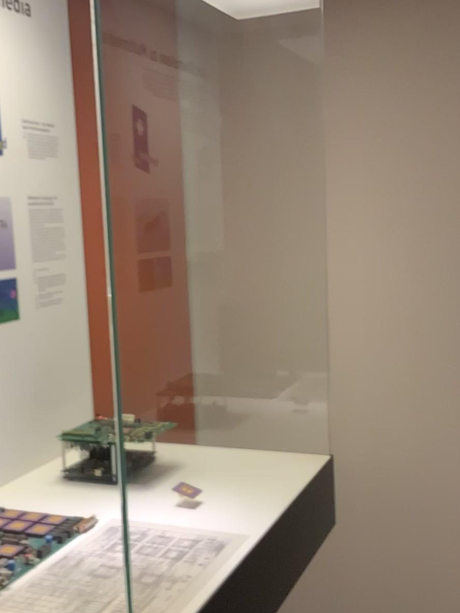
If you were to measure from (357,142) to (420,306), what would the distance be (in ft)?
1.60

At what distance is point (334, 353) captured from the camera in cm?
245

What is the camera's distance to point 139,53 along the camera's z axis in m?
2.23

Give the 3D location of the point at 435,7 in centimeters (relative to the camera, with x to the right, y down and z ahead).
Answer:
(54, -79, 225)

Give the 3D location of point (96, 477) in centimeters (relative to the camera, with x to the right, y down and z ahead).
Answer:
(-26, 33, 161)

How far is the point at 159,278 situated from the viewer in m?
2.39

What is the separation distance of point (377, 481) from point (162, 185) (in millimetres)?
1057

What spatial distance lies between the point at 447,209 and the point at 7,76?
1.24 meters

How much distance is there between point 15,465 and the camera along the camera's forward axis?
5.61 feet

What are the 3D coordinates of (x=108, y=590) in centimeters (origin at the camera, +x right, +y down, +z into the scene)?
(-17, 39, 113)

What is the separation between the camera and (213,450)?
1797 mm

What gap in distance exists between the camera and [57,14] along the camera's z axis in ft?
6.20

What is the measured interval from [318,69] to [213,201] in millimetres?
488

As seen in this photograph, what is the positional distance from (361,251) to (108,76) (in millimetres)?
852

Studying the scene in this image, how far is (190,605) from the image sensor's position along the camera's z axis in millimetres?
1119

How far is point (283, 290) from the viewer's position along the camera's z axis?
249 cm

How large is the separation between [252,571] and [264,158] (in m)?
1.46

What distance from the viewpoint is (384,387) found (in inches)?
95.4
